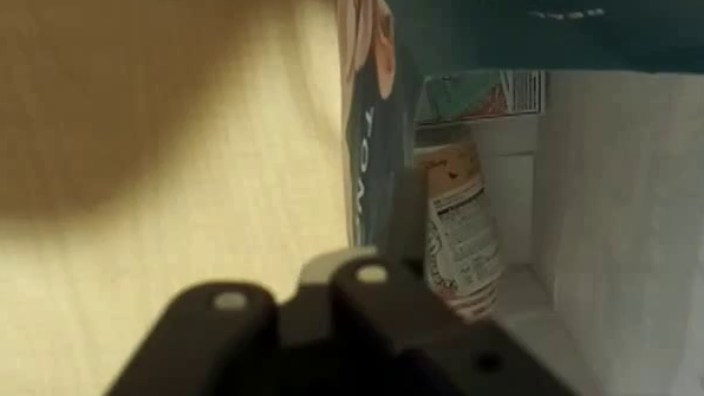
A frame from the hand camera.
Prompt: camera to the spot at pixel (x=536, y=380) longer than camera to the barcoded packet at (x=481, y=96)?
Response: No.

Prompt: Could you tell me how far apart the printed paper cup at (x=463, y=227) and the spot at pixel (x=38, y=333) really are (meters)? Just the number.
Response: 0.246

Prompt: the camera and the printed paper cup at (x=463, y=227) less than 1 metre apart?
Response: Yes.

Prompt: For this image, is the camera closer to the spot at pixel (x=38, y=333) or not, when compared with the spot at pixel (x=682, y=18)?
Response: No.

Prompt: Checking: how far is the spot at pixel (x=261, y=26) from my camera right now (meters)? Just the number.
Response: 0.455

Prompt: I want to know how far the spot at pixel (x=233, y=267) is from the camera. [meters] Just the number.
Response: 0.510

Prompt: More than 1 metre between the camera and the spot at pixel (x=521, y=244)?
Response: No.

